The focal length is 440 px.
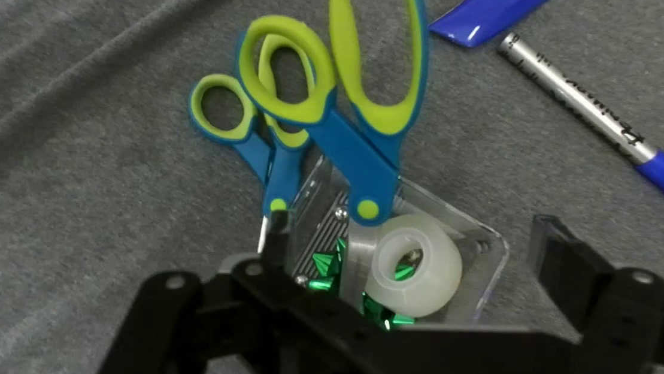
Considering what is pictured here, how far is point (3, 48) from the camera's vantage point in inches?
11.36

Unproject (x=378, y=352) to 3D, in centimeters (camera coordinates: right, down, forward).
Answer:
(0.8, 3.0, 7.9)

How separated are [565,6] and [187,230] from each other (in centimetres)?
29.4

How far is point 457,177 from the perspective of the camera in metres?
0.287

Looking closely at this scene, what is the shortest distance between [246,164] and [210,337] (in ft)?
0.595

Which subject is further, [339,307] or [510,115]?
[510,115]

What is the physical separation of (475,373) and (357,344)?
2.3 cm

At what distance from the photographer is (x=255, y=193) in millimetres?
283

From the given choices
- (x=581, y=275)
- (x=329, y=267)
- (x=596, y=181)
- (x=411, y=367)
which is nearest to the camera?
(x=411, y=367)

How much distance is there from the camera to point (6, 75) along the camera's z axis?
287mm

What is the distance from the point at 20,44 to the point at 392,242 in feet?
0.894

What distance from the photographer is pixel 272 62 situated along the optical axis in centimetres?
28.9

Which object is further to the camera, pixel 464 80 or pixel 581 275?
pixel 464 80

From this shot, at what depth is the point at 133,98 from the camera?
28.7 centimetres

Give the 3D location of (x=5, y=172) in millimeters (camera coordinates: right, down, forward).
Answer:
(-208, -9, 281)

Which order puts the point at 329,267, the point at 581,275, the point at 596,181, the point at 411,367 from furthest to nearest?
the point at 596,181 > the point at 329,267 > the point at 581,275 > the point at 411,367

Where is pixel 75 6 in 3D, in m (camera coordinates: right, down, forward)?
(-0.170, -0.120, 0.292)

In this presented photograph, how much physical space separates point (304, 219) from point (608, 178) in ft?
0.663

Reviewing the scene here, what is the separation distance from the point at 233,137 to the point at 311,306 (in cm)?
19.7

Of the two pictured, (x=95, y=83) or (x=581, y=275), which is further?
(x=95, y=83)

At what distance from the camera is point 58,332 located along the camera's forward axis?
27.2cm

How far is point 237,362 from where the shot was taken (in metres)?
0.271

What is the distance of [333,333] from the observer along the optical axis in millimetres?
85
